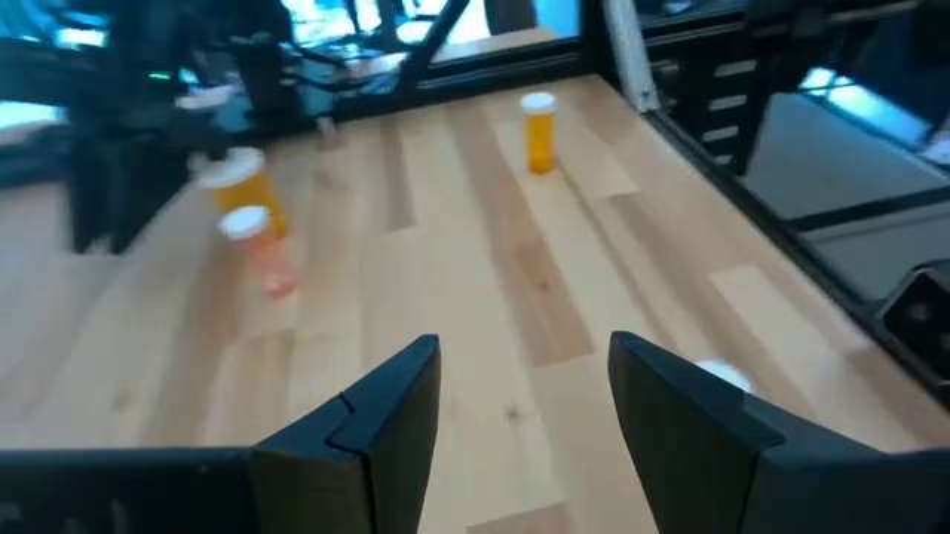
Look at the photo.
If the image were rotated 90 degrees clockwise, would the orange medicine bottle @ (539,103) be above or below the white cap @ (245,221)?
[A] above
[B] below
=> [B]
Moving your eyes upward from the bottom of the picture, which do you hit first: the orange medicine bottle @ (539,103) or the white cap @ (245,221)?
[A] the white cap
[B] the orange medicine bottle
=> [A]
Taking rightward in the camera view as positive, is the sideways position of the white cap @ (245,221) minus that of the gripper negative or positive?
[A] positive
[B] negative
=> [B]
